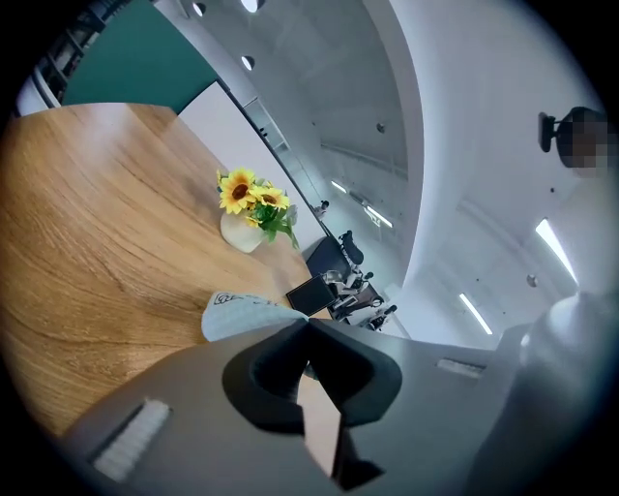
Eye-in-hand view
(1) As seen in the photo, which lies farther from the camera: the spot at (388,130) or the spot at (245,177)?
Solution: spot at (388,130)
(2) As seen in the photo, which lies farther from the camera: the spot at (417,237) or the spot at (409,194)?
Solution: spot at (417,237)
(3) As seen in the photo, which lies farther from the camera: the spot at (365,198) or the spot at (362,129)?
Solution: spot at (365,198)
